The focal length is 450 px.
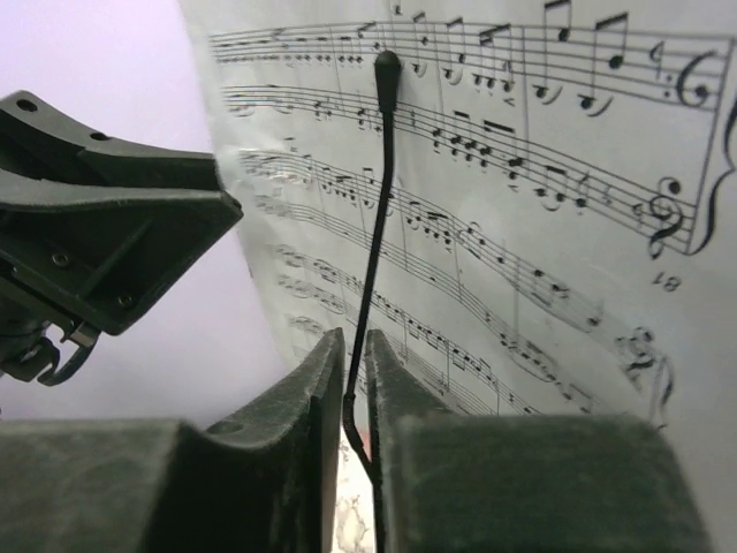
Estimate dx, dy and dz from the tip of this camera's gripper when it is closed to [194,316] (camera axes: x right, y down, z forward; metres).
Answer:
(-0.293, 0.042, 0.606)

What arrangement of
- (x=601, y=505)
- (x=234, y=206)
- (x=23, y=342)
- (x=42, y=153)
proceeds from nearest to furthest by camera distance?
(x=601, y=505) < (x=234, y=206) < (x=42, y=153) < (x=23, y=342)

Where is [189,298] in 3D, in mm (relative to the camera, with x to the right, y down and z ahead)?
(-299, 31, 737)

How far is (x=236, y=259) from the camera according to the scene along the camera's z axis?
0.737 meters

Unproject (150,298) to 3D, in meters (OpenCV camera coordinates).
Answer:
(-0.099, 0.009, 0.200)

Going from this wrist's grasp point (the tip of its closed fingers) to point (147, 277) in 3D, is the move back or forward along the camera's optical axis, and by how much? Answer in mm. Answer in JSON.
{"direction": "forward", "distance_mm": 48}

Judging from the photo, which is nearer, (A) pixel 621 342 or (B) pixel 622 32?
(B) pixel 622 32

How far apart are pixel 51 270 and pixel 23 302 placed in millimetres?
24

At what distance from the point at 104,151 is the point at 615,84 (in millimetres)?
202

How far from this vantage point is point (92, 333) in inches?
7.83

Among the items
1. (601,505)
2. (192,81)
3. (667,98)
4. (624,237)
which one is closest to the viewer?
(601,505)

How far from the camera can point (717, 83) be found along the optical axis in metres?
0.085

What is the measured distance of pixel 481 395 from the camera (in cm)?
19.7

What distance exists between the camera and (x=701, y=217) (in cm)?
9.8

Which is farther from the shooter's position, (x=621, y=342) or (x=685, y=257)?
(x=621, y=342)

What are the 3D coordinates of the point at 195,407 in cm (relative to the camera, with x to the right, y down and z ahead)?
(-33.2, 23.9, 84.2)

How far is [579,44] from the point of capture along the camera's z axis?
3.88 inches

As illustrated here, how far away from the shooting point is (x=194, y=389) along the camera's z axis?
2.700 ft

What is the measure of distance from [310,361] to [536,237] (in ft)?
0.237

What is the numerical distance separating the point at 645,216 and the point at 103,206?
0.184m

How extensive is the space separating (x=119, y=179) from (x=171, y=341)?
24.37 inches

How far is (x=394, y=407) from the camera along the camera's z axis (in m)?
0.081

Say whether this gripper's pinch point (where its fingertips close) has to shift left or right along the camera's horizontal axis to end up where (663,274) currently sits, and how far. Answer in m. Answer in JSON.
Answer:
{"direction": "right", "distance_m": 0.078}

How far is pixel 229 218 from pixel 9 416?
0.786 meters

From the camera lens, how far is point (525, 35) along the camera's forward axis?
0.340ft

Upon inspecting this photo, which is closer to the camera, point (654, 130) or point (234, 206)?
point (654, 130)

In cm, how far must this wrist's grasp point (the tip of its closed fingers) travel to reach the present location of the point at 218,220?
7.8
